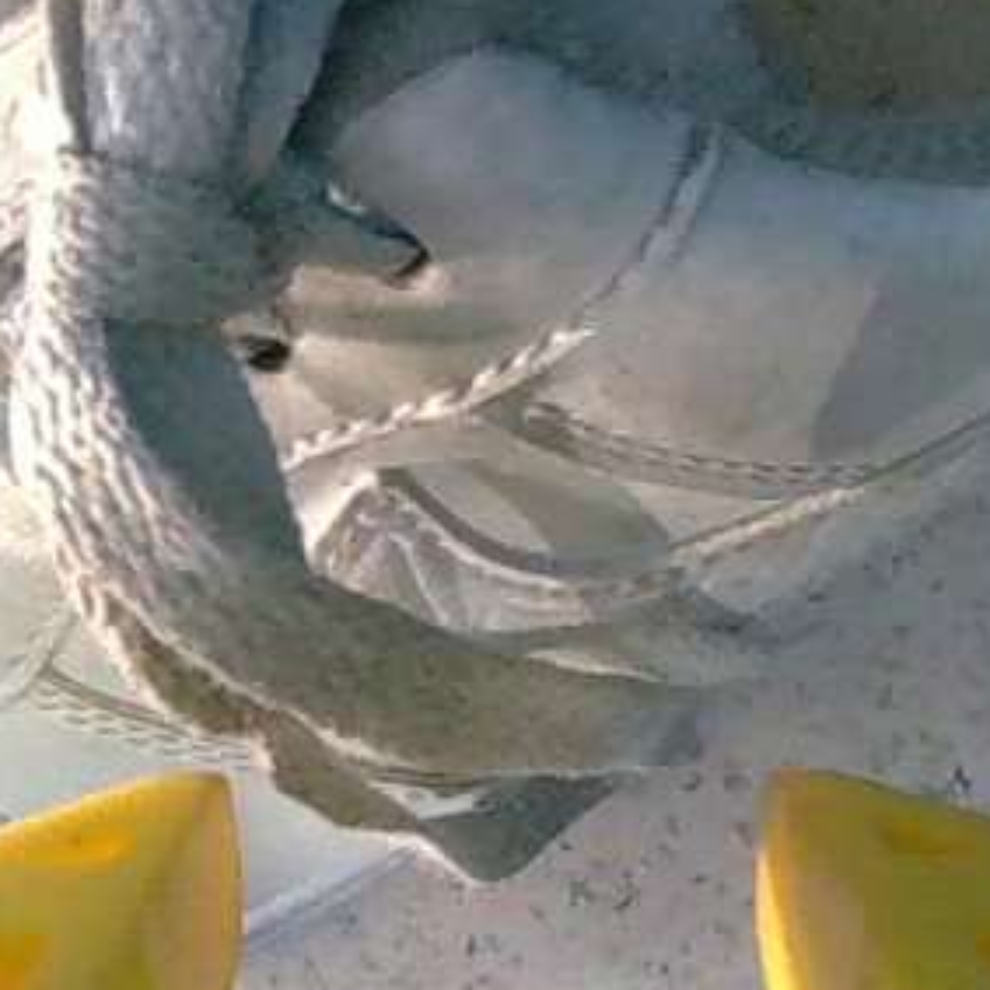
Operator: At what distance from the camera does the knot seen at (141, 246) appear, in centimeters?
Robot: 6.6 centimeters
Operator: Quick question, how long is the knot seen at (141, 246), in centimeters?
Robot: 1.2 centimeters
